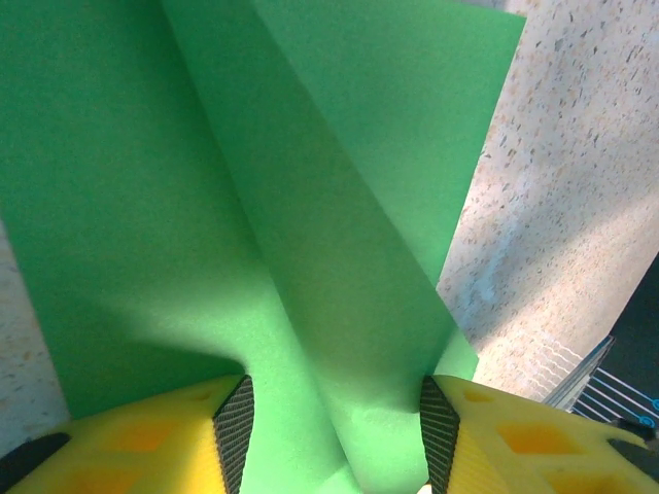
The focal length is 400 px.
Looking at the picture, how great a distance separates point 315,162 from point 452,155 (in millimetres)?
49

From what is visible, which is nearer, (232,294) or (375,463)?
(232,294)

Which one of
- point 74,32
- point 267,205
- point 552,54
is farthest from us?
point 552,54

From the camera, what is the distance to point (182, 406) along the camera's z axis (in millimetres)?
72

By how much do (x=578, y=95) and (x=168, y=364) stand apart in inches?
5.97

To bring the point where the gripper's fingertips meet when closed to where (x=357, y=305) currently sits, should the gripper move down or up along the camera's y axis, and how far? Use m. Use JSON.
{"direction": "up", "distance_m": 0.022}

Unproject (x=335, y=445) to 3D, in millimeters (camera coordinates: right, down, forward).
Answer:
(2, 68, 136)

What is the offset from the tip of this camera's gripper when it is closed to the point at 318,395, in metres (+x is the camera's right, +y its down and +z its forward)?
(-0.004, 0.008, 0.020)

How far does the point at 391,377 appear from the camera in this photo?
0.101 metres

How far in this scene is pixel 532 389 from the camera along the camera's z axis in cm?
35.2

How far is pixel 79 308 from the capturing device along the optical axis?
0.060 meters

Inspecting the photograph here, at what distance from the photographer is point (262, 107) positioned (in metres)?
0.060

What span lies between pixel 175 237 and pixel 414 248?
6.7cm

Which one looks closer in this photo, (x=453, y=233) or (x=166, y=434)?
(x=166, y=434)

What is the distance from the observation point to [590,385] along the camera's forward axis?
2.086 ft

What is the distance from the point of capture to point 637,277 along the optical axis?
1.527 feet

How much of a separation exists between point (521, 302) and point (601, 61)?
4.56 inches

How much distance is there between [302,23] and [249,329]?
2.30 inches

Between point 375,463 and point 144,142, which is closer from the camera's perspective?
point 144,142

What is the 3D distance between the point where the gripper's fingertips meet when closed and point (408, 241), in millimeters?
43

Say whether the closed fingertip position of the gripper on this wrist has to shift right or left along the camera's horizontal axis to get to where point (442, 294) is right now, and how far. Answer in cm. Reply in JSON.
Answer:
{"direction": "right", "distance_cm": 3.8}

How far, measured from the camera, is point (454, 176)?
0.355 ft

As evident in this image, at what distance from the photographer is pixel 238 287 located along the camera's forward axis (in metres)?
0.078

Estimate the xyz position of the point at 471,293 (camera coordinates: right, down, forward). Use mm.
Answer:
(56, 19, 157)

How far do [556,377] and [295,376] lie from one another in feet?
1.328

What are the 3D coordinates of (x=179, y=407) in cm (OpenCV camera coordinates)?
(-2.7, 2.9, 7.2)

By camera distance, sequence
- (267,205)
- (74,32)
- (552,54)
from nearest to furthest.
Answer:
1. (74,32)
2. (267,205)
3. (552,54)
